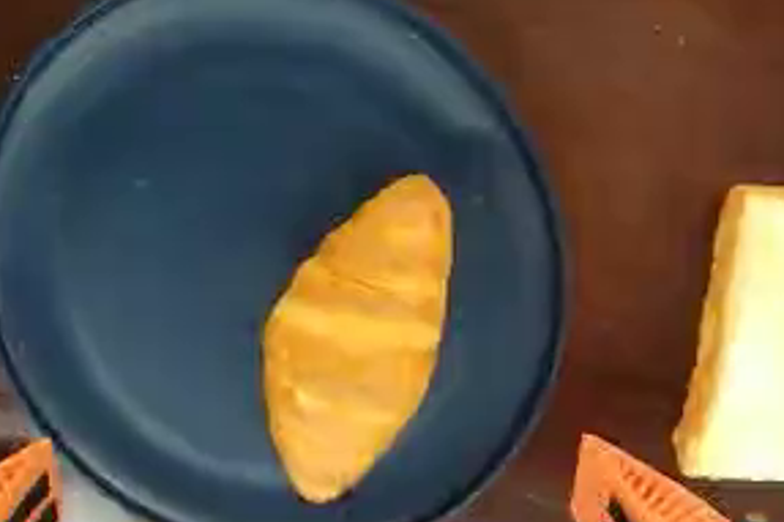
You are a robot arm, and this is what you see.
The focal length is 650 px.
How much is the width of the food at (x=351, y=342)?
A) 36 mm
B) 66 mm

B

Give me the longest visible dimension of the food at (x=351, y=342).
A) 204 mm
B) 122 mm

B

